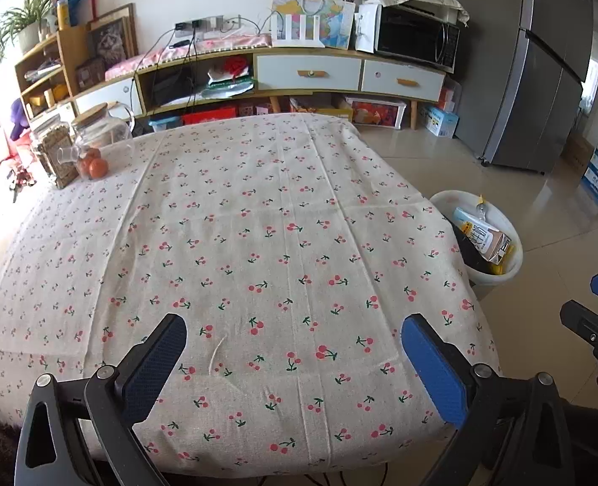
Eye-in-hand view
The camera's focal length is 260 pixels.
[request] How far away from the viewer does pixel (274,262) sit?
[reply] The camera is separated from pixel (274,262) by 27 cm.
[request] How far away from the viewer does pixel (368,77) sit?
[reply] The camera is separated from pixel (368,77) by 102 cm.
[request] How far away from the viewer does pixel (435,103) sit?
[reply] The camera is separated from pixel (435,103) by 115 cm.
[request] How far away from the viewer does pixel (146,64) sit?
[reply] The camera is separated from pixel (146,64) by 76 cm.
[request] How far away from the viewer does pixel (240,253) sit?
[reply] The camera is separated from pixel (240,253) by 28 cm.
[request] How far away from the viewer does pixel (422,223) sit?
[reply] The camera is separated from pixel (422,223) by 31 cm.
